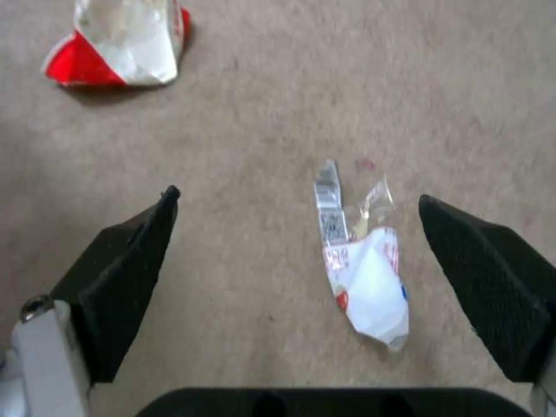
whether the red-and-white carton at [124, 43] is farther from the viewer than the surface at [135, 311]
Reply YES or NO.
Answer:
YES
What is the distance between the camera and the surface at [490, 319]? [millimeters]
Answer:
Somewhere near 84 mm.
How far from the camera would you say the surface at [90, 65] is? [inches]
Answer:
I'd estimate 10.7 in.
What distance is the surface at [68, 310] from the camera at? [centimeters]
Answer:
Roughly 7.0 cm from the viewpoint.
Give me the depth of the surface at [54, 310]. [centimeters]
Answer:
The camera is 6.8 cm from the surface at [54, 310].
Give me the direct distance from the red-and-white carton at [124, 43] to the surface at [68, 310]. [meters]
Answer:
Roughly 0.271 m in a straight line.
